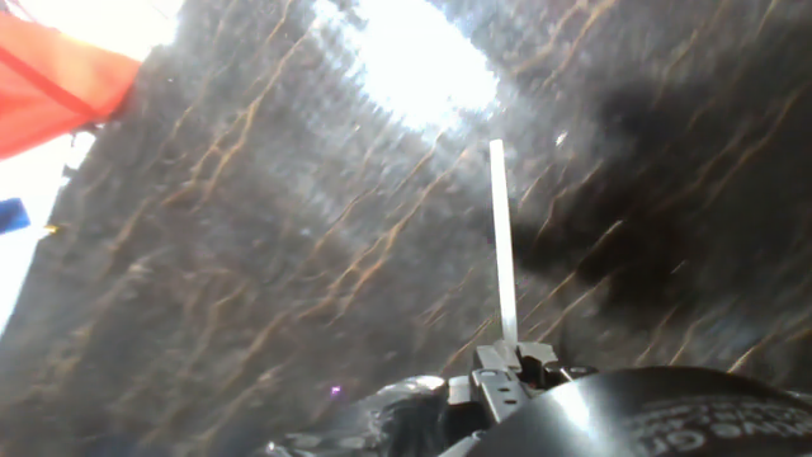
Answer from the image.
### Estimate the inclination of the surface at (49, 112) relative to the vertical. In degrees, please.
58

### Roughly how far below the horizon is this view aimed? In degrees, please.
74

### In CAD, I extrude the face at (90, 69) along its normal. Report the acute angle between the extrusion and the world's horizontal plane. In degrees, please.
86

